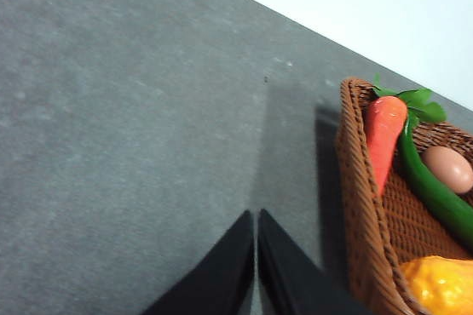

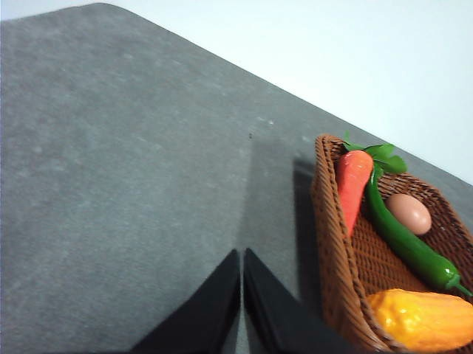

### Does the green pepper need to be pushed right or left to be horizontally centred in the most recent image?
Left.

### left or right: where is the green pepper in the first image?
Right.

